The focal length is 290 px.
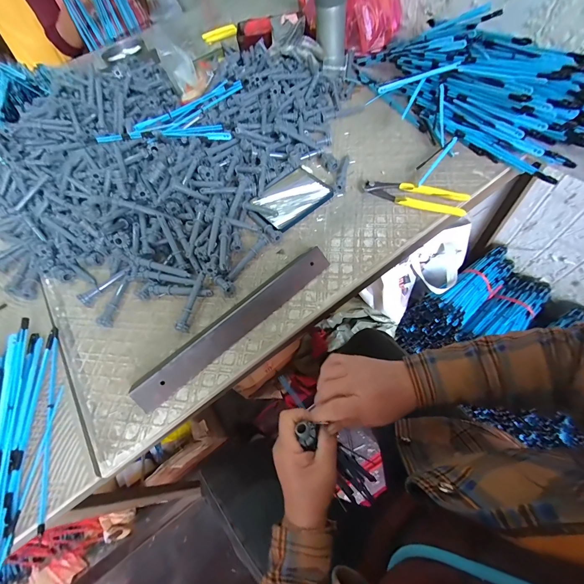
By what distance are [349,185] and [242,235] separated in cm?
21.2

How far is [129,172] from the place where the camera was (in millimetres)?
534

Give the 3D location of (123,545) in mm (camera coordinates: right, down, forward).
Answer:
(-466, 703, 811)

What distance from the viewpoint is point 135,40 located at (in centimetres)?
88.4

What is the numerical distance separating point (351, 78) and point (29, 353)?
2.734ft

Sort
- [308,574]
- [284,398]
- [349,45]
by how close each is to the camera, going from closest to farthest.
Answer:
[308,574], [349,45], [284,398]

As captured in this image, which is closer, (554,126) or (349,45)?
(554,126)

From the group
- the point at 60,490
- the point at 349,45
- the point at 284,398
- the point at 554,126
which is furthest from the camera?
the point at 284,398

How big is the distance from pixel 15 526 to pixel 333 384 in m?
0.38

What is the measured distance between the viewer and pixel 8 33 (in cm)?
129.0

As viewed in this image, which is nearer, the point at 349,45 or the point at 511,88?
the point at 511,88

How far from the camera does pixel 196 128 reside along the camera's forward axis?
57.1 cm

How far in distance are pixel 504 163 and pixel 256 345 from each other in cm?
51.0

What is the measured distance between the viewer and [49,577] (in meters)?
0.77

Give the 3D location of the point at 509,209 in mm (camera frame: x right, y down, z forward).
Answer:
(591, -224, 796)

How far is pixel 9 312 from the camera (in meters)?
0.48

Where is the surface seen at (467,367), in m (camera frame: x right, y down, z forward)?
(0.196, 0.085, 0.328)

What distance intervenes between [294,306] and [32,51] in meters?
1.88

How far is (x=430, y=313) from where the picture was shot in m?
0.81

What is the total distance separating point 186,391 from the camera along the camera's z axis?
1.239 feet

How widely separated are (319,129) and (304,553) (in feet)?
2.19

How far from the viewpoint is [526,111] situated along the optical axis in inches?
18.36

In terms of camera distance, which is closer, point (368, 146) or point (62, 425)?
point (62, 425)
